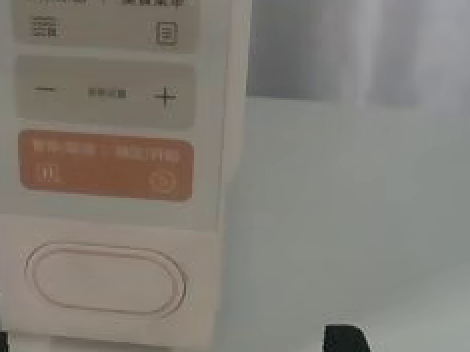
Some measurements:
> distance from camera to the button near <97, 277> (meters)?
About 0.282 m
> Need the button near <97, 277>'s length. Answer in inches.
About 2.3 in
